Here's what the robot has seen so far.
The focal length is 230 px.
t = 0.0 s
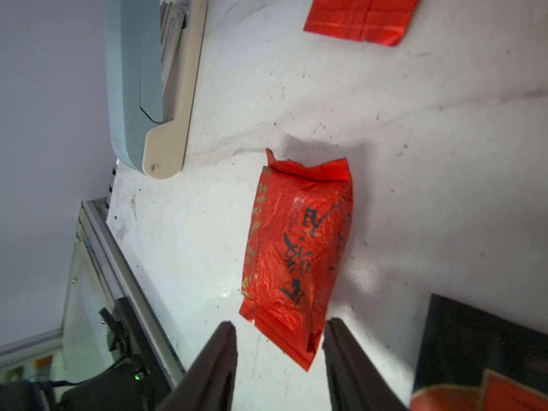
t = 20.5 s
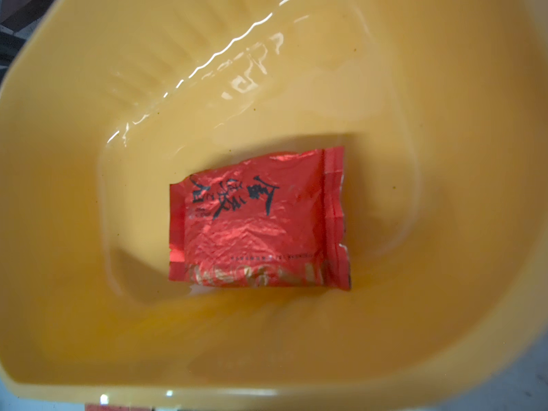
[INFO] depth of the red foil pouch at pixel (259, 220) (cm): 11.2
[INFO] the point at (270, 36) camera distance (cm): 13.0
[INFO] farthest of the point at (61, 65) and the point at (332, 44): point at (61, 65)
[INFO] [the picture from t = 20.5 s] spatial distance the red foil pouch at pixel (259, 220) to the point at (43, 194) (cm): 15.0
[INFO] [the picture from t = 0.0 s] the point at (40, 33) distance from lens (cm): 28.7
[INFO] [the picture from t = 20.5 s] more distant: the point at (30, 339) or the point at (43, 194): point at (43, 194)
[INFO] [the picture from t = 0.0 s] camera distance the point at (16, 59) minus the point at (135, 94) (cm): 10.8
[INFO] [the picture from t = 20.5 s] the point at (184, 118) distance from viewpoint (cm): 16.0
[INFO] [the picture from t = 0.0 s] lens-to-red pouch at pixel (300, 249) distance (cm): 10.9
